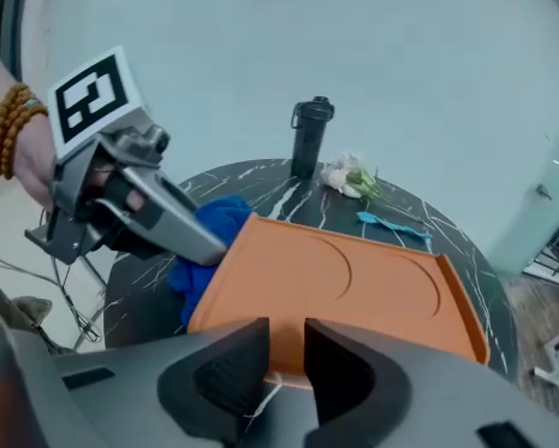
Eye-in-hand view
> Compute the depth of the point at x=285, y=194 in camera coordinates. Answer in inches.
16.4 inches
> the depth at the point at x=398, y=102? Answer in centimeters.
81.1 centimeters
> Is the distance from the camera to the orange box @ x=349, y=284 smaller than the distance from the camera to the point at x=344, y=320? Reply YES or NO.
NO
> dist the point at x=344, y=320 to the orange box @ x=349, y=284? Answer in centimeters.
3.6 centimeters
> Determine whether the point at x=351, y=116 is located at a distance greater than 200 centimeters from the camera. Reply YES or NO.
NO
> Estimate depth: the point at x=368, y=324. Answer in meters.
0.117 meters
